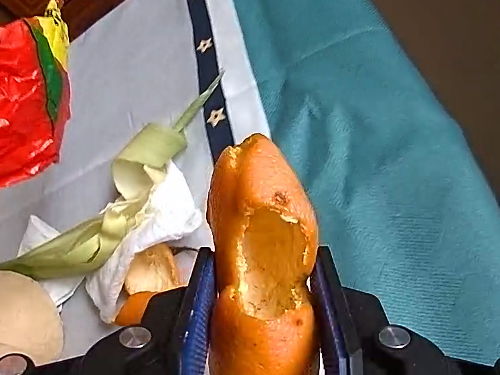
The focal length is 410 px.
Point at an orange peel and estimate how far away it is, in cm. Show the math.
Position in the image: (263, 282)
Edges: (217, 286), (308, 284)
Span in the image = √((308 − 217)² + (286 − 284)²) = 91 px
True span ≈ 2.4 cm
Depth = focal length × true span ÷ span in the image = 410 × 2.4 ÷ 91 = 10.8 cm
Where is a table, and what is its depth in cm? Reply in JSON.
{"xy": [162, 48], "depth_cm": 39.0}
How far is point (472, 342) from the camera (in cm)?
16.8
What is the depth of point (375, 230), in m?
0.22
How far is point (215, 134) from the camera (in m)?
0.30
